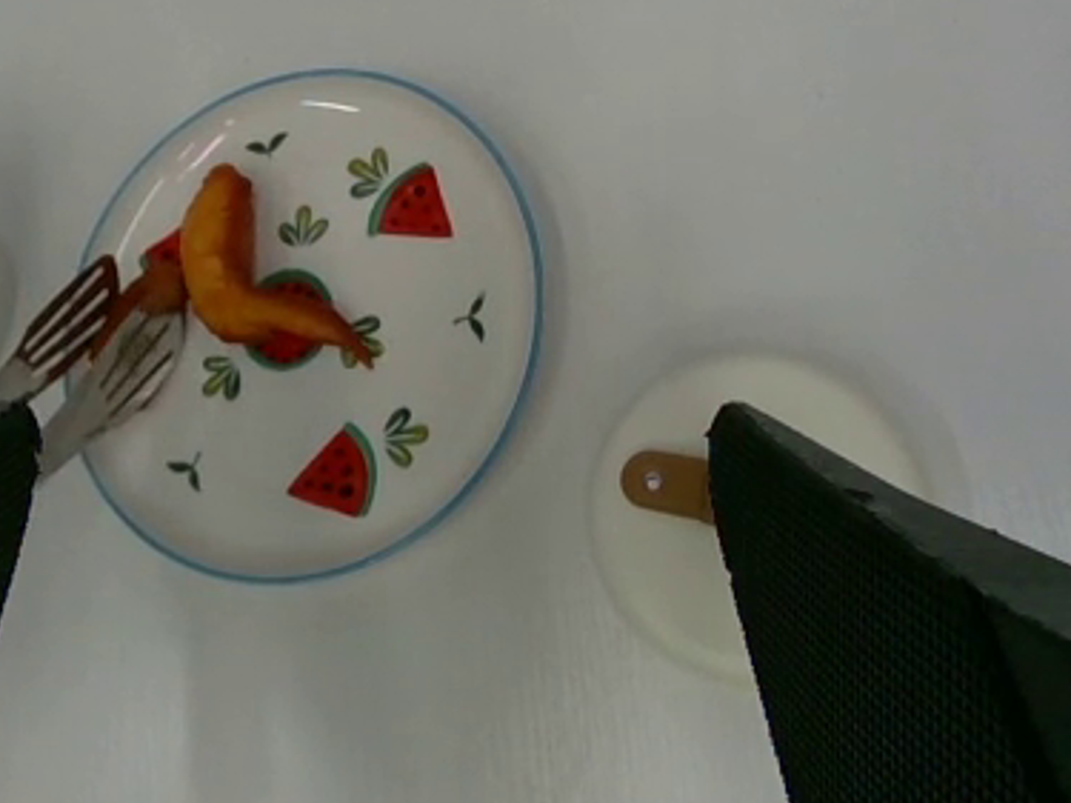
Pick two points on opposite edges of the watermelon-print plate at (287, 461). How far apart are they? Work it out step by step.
Actual span ≈ 20.4 cm
Opposite edges: (314, 72), (314, 575)
Span in pixels = 575 − 72 = 503 px
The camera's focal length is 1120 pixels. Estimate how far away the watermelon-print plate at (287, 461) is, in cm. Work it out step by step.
Depth = focal length × actual span / span in pixels = 1120 × 20.4 / 503 = 45.4 cm
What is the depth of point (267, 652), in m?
0.416
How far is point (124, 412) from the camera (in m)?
0.456
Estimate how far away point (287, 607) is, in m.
0.418
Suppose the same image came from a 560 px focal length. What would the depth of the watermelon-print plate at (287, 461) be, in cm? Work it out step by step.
Depth = focal length × actual span / span in pixels = 560 × 20.4 / 503 = 22.7 cm
